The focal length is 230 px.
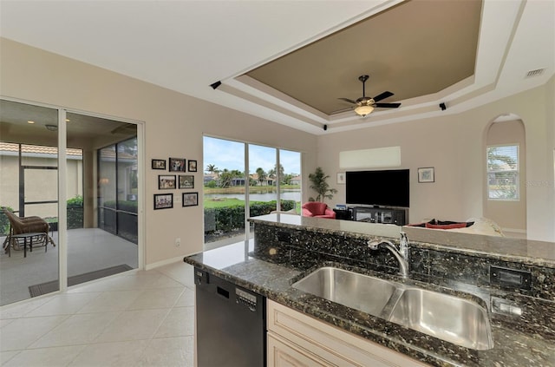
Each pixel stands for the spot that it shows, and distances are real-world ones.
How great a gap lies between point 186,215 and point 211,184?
0.81 metres

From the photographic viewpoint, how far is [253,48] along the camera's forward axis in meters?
2.79

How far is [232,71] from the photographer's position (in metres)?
3.34

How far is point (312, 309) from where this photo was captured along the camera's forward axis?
96 cm

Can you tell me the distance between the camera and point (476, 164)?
15.8 feet

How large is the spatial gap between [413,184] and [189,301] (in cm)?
567

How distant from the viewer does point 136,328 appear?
7.22ft

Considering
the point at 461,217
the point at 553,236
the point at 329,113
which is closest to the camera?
the point at 553,236

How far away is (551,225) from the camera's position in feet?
11.4

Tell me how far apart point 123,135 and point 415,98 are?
587 centimetres

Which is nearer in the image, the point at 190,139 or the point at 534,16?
the point at 534,16

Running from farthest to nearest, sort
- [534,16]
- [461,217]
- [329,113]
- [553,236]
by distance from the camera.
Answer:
[329,113], [461,217], [553,236], [534,16]

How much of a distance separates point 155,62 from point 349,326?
11.8 feet

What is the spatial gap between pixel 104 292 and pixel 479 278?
3.66 meters

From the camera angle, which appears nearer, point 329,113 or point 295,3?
point 295,3

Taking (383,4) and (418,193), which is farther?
(418,193)

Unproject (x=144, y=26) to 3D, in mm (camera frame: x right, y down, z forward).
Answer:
(-1369, -1614, 2398)

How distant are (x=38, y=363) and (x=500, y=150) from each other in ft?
30.0

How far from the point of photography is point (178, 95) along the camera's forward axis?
13.1ft

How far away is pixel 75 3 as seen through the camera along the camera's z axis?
2102 millimetres

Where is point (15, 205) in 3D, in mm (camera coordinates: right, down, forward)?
(-3018, 249, 2684)

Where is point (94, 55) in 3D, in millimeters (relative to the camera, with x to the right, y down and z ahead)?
(-2260, -1582, 2875)

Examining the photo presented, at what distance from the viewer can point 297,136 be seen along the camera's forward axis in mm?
6770
